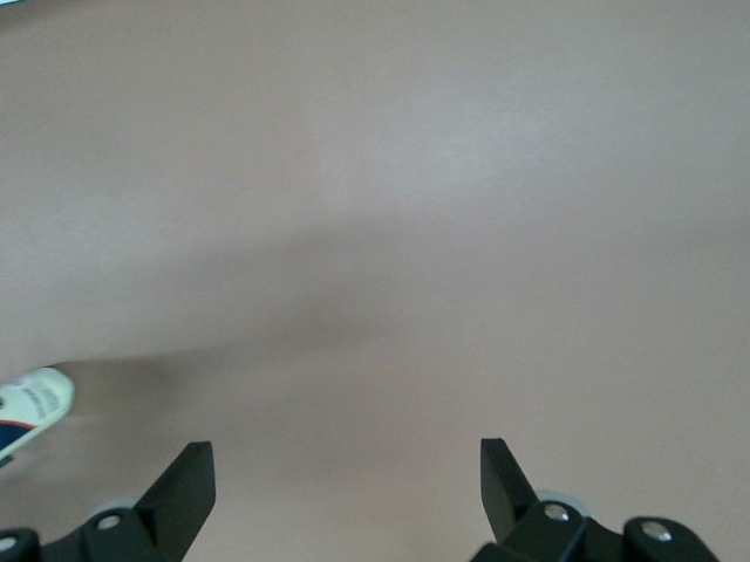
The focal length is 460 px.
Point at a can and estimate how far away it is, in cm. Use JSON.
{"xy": [29, 410], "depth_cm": 50.2}
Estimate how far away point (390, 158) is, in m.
0.519
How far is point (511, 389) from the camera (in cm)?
56.9
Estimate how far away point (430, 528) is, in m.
0.610
